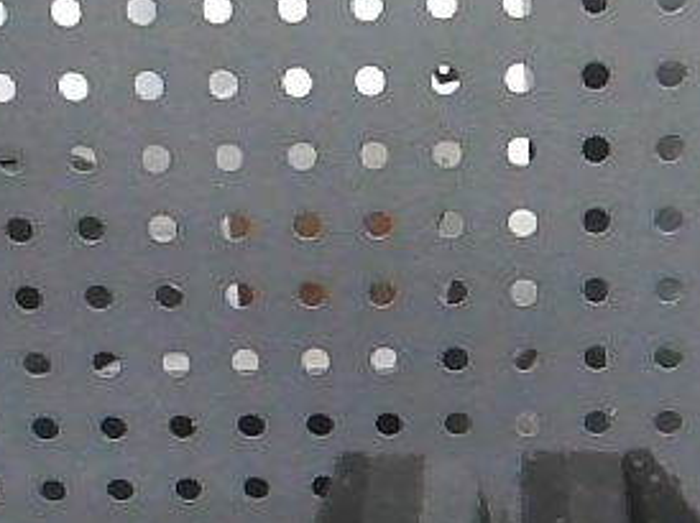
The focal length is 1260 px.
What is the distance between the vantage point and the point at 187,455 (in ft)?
1.004

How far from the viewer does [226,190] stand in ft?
0.929

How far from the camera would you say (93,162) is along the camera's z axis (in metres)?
0.287

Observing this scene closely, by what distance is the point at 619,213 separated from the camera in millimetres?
270

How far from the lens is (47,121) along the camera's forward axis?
28.5 centimetres

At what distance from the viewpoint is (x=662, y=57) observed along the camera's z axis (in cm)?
25.8

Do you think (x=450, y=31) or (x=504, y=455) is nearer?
(x=450, y=31)

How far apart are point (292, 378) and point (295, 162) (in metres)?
0.052

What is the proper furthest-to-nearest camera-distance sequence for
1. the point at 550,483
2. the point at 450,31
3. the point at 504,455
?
the point at 504,455
the point at 450,31
the point at 550,483

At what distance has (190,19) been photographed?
27.2cm

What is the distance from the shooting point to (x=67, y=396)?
30.6 centimetres

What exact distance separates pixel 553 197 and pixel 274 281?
0.216 ft

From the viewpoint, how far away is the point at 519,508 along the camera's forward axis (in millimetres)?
102

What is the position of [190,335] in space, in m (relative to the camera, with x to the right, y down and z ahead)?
(-0.036, 0.017, 0.296)

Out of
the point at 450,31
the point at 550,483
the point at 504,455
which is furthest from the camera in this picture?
the point at 504,455

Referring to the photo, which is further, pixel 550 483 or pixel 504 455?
pixel 504 455

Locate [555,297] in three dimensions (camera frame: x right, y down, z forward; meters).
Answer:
(0.046, 0.008, 0.279)

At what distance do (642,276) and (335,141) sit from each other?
74 mm

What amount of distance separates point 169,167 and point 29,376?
63mm

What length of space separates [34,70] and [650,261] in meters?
0.140

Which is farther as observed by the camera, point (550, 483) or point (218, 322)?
point (218, 322)

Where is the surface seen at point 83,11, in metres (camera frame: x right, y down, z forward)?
(-0.056, -0.054, 0.276)
